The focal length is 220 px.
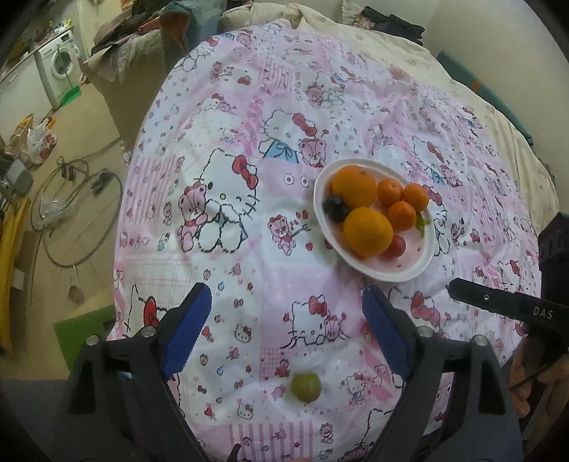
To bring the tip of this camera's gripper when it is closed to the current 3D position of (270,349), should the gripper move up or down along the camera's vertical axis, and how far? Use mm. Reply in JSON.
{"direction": "down", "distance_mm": 80}

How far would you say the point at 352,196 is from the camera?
0.868 feet

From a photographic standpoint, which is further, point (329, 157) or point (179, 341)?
point (329, 157)

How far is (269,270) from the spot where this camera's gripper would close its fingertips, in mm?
89

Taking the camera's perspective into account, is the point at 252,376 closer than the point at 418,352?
No

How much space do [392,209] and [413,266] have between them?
8.6 cm

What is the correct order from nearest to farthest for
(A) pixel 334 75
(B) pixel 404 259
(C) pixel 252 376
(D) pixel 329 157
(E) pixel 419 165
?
(C) pixel 252 376 → (B) pixel 404 259 → (D) pixel 329 157 → (E) pixel 419 165 → (A) pixel 334 75

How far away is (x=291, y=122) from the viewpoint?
0.342 m

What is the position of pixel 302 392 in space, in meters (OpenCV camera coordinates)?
(0.015, 0.150, 0.158)

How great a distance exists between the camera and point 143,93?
0.498m

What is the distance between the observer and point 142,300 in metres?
0.193

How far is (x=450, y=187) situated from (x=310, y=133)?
1.026ft

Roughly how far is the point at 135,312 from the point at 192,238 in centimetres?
11.5

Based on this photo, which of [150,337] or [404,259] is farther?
[404,259]

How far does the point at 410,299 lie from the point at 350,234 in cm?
12.7

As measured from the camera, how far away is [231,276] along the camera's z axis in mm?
203

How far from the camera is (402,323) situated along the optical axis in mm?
74

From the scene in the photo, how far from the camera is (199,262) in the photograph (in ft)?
0.672

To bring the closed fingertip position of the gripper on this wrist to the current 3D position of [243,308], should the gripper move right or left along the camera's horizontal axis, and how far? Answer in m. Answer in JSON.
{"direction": "left", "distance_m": 0.040}

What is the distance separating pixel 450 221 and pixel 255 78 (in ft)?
1.530

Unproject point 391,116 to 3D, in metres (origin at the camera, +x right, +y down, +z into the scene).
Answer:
(0.246, -0.259, 0.420)

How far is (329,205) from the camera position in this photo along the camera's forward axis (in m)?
0.266

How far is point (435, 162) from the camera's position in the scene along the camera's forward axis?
0.383 meters

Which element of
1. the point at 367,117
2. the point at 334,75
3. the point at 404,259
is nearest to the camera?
the point at 404,259

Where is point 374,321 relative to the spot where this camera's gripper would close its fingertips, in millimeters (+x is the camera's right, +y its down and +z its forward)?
(41, 8, -43)

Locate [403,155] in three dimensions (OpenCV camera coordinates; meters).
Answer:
(0.230, -0.142, 0.369)

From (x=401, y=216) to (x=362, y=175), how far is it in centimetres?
8.1
